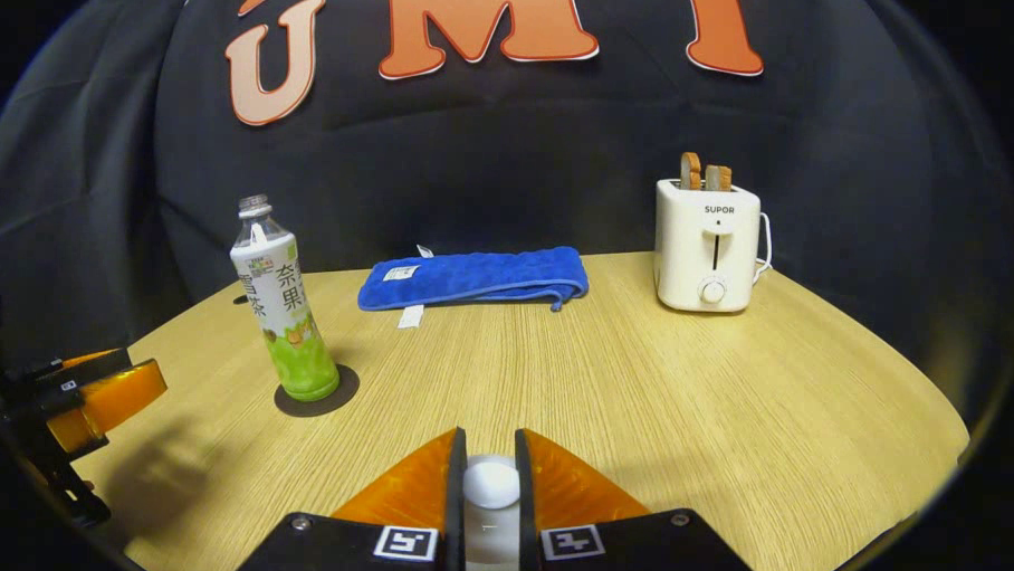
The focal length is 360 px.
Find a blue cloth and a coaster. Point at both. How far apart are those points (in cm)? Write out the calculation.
Blue cloth: at (534, 275), depth ≈ 53.1 cm
Coaster: at (300, 409), depth ≈ 29.1 cm
Offset in the image plane ≈ 29.1 cm
Depth offset = 53.1 − 29.1 = 24.0 cm
Straight-line distance = √(offset in the image plane² + depth offset²) = √(29.1² + 24.0²) = 37.7 cm
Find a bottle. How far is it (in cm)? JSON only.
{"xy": [266, 247], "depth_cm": 23.4}
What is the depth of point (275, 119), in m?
0.570
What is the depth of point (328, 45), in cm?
49.7
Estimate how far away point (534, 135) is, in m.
0.582
